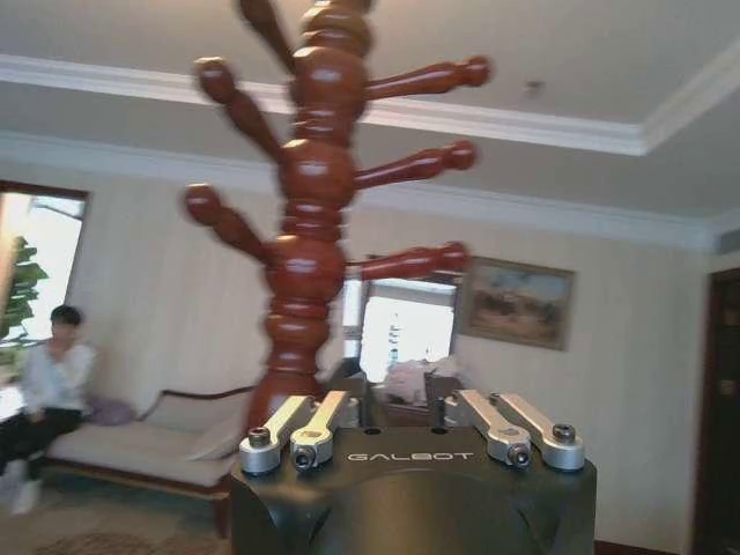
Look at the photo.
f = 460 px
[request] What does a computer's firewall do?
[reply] Filters network traffic
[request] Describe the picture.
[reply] A robot gripper faces a glossy reddish wooden stand with many pegs, in a room with a person sitting on a pale sofa, windows and a framed picture on the wall.
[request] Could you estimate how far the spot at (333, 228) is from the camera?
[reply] About 0.45m.
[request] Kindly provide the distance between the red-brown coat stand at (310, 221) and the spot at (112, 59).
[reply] About 2.84m.
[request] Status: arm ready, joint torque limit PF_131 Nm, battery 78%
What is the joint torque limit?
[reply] PF_131 Nm
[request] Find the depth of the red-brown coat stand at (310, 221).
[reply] About 0.44m.
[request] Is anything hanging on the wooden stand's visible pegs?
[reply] No, the visible pegs are empty.
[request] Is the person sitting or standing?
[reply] The person is sitting.
